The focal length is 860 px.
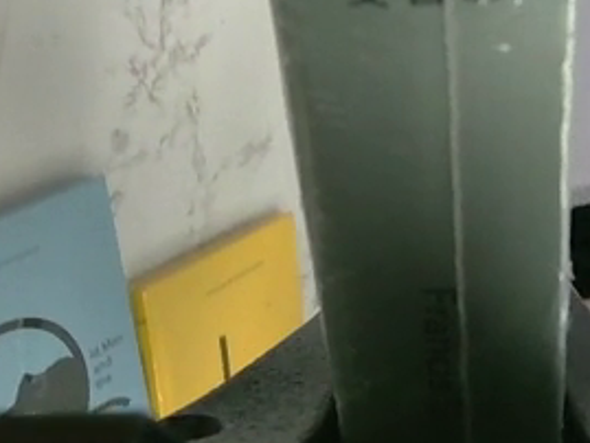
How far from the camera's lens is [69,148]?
455mm

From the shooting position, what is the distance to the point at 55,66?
44.3 centimetres

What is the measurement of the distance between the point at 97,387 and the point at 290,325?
0.175 metres

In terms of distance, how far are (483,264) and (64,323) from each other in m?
0.399

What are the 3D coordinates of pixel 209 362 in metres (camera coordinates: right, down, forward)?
(-0.049, 0.084, 0.541)

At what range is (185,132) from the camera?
1.726ft

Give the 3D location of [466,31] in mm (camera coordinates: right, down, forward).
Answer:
(12, -13, 59)

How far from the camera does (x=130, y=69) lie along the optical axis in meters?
0.483

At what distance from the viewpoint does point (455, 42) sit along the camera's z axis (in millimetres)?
60

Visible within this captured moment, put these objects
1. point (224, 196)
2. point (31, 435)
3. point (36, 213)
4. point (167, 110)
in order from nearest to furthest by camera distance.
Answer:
point (31, 435) → point (36, 213) → point (167, 110) → point (224, 196)

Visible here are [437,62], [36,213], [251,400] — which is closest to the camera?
[437,62]

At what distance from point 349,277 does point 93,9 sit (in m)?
0.417

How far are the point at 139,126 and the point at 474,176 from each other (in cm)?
44.3

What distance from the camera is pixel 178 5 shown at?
1.672ft

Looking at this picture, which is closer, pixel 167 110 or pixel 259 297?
pixel 167 110

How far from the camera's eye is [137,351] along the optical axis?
490 millimetres

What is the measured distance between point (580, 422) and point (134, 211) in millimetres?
436

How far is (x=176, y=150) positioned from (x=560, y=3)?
470 mm

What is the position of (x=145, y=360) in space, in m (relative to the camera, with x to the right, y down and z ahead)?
(-0.079, 0.075, 0.502)

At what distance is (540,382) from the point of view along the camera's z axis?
0.076 m

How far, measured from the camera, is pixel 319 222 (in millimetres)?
70

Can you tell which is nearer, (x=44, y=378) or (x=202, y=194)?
(x=44, y=378)

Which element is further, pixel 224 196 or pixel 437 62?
pixel 224 196
